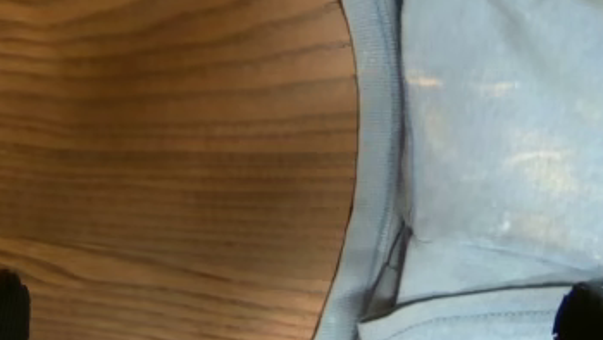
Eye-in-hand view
Input: Tell me the sideways offset of the pale blue cloth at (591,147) relative to the end effector. Measure in m. Just the number. Count right as positive.
Output: 0.114
Input: Still short of the pale blue cloth after the jaws advance 0.2m straight ahead? Yes or no?
Output: no
